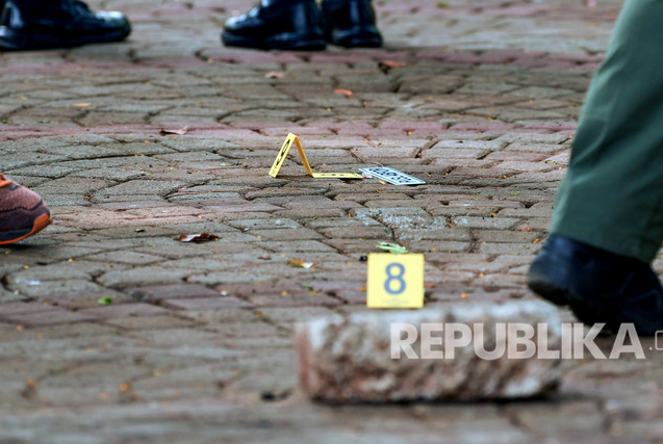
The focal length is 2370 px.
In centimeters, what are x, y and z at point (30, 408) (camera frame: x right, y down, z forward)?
(-51, 32, 403)

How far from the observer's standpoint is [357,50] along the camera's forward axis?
1175 cm

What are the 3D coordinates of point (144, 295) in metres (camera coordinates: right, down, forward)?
(-0.42, 0.17, 5.33)

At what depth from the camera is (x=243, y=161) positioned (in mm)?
7912

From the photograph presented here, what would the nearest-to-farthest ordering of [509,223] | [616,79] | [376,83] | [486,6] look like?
[616,79] < [509,223] < [376,83] < [486,6]

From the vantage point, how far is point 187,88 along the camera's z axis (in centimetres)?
1011

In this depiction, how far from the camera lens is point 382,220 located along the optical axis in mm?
6583

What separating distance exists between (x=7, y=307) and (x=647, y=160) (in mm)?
1525

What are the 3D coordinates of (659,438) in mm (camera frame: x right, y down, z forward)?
(502, 332, 3631)

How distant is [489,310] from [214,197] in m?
3.11

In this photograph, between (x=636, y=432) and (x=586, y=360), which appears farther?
(x=586, y=360)

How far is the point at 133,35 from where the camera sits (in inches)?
492

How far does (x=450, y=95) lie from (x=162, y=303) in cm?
490

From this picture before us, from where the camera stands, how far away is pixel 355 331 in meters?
3.95

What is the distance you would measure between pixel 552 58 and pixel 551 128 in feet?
8.56

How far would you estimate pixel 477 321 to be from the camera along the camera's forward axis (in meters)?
3.99

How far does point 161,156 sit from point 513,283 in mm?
2745

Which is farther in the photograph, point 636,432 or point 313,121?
point 313,121

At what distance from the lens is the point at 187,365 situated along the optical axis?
4467mm

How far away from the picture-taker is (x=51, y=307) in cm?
517

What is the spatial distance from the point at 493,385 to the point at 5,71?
6.96 m

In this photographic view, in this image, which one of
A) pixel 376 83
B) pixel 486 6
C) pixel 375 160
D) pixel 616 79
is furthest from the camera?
pixel 486 6

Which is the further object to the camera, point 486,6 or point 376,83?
point 486,6
